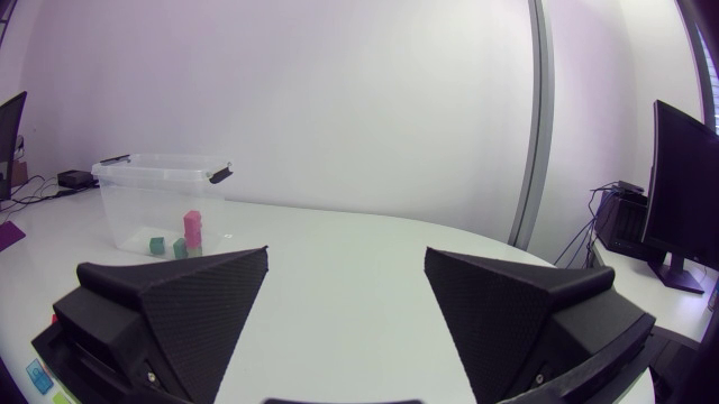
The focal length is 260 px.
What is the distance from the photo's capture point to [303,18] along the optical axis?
2.197ft

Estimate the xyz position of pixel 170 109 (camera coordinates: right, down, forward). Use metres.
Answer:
(-0.637, -0.284, 0.714)

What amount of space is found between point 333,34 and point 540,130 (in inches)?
26.62

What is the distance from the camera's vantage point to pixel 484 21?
67.9cm

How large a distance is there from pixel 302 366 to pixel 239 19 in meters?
0.924

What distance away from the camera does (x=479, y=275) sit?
6.4 centimetres

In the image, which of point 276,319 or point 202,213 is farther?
point 202,213

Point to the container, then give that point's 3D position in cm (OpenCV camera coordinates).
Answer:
(157, 196), at (-32.1, 1.3, 34.2)

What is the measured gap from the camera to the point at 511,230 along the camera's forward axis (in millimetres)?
651

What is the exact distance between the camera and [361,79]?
2.396ft

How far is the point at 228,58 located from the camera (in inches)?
27.13

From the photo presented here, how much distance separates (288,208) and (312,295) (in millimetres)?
447

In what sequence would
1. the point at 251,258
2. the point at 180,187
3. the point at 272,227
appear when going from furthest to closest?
the point at 272,227 → the point at 180,187 → the point at 251,258

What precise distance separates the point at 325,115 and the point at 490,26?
692 millimetres

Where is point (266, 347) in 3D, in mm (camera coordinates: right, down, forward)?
(-99, 190, 253)

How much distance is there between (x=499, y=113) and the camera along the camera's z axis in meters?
0.766

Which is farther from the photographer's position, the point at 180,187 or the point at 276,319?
the point at 180,187

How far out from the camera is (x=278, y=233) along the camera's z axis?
0.588 meters
